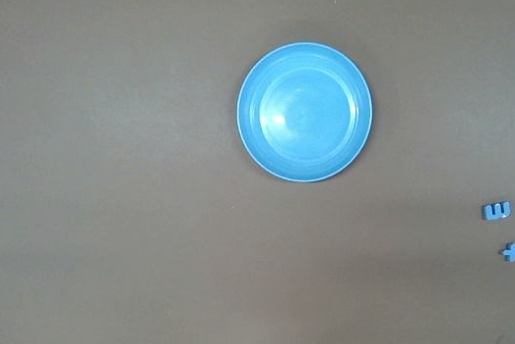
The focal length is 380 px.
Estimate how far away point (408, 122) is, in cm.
58.1
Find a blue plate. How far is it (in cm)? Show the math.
Position in the image: (304, 100)
Opposite edges: (304, 42), (304, 181)
Size in the image = 181 - 42 = 139 px
Real size ≈ 19.9 cm
Depth = focal length * real size / size in the image = 380 * 19.9 / 139 = 54.4 cm
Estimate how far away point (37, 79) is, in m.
0.591
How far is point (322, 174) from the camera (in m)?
0.579
